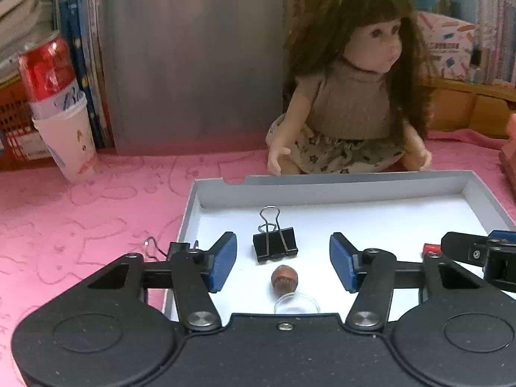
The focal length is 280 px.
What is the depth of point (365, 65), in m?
0.25
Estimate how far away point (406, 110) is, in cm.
29.3
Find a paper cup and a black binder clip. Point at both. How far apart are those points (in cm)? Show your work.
Paper cup: at (65, 133), depth ≈ 24.2 cm
Black binder clip: at (272, 244), depth ≈ 21.6 cm
Offset in the image plane ≈ 26.0 cm
Depth offset = 24.2 - 21.6 = 2.6 cm
Straight-line distance = √(offset in the image plane² + depth offset²) = √(26.0² + 2.6²) = 26.1 cm
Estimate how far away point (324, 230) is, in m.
0.24
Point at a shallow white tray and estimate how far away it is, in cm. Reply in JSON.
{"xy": [395, 212], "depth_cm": 26.2}
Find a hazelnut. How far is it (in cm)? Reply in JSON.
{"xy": [285, 279], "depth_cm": 18.7}
